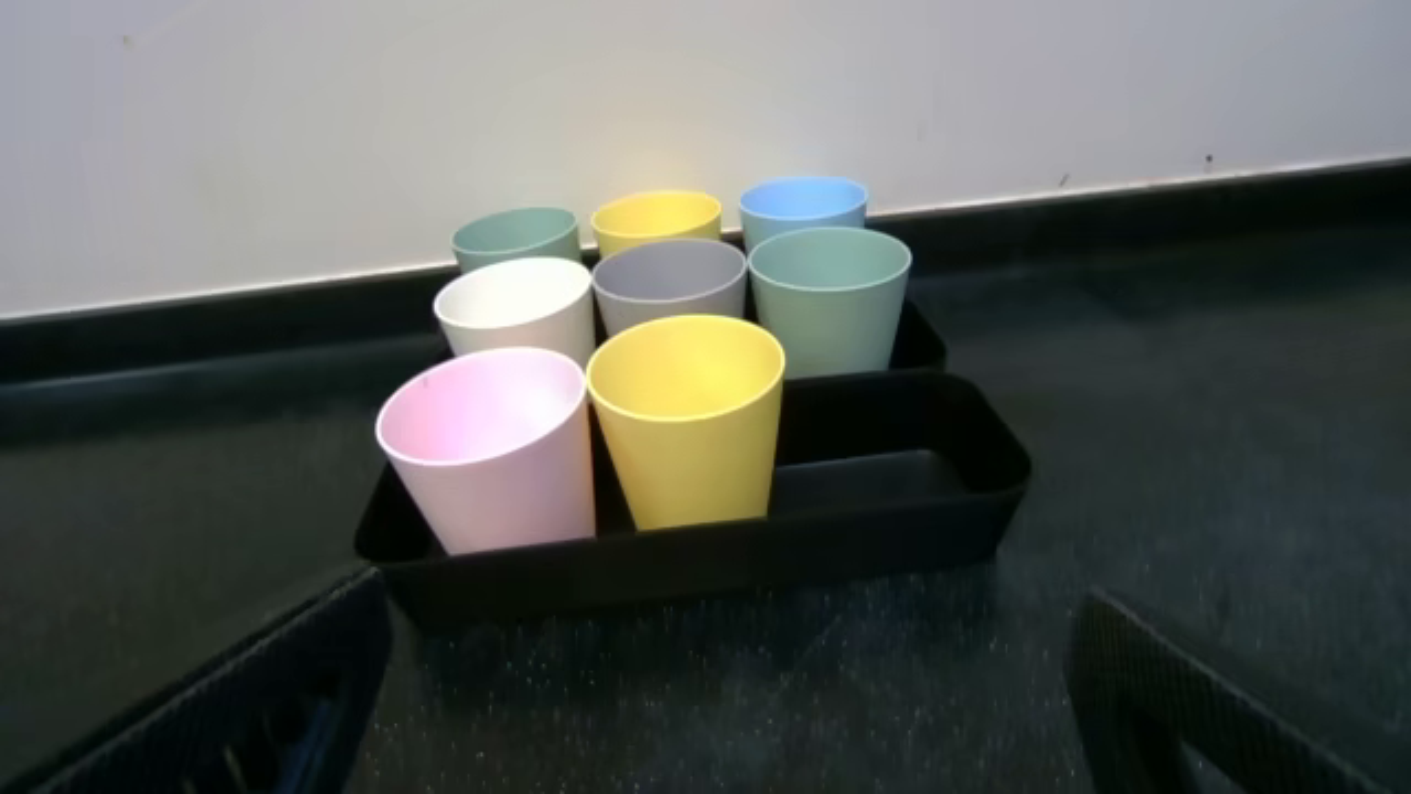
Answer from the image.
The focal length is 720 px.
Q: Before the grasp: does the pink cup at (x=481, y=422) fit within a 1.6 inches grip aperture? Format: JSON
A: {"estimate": false}
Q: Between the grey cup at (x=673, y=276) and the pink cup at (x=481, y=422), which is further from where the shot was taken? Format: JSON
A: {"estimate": "grey cup"}
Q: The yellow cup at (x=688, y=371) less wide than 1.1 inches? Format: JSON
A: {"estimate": false}
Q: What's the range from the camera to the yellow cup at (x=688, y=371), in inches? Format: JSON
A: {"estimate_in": 11.5}
